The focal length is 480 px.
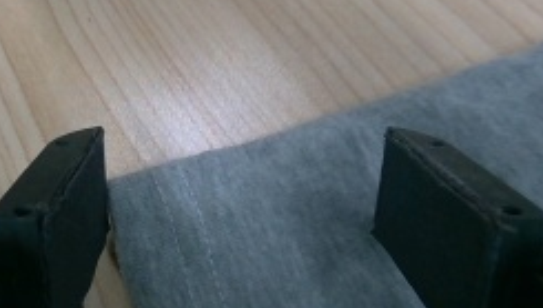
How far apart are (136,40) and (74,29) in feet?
0.064

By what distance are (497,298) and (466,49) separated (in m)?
0.091

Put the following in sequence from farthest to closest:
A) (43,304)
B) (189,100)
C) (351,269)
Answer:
1. (189,100)
2. (351,269)
3. (43,304)

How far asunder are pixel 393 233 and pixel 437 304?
0.015 metres

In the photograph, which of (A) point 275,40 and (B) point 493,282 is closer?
(B) point 493,282

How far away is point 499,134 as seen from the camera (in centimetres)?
10.6

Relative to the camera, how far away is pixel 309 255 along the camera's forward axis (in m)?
0.110

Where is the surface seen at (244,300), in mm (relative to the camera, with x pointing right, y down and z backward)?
(-6, 31, -104)

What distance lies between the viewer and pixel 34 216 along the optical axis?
62 mm

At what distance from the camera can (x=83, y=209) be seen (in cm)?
7.8

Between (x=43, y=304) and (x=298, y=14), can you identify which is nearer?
(x=43, y=304)

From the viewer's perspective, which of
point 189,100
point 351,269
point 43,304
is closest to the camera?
point 43,304

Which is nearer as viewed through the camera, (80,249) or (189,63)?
(80,249)

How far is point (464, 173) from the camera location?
8.0cm

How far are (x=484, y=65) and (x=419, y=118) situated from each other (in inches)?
1.71

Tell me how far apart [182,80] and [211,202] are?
38 mm

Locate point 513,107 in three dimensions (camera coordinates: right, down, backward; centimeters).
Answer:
(5.3, -1.1, -11.5)

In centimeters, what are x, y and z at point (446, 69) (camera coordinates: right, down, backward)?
(4.8, -2.4, -14.1)

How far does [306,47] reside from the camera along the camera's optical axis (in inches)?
5.52

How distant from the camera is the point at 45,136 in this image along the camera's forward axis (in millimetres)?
119

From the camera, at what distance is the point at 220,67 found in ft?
0.441

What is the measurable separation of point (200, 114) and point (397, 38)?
0.062 metres

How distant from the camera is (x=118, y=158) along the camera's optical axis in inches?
4.69
